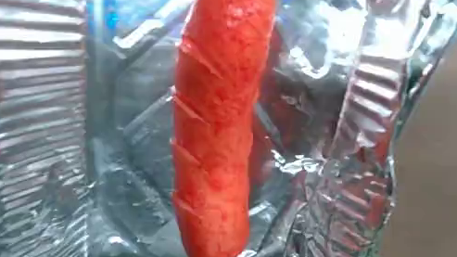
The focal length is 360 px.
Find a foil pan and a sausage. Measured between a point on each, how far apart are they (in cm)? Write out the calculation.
Foil pan: pixel (63, 40), depth ≈ 14.6 cm
Sausage: pixel (224, 46), depth ≈ 10.7 cm
Offset in the image plane ≈ 7.1 cm
Depth offset = 14.6 - 10.7 = 3.9 cm
Total distance = sqrt(offset in the image plane^2 + depth offset^2) = sqrt(7.1^2 + 3.9^2) = 8.1 cm
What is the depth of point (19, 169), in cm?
15.7
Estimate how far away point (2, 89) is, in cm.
14.3
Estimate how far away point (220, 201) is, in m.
0.125
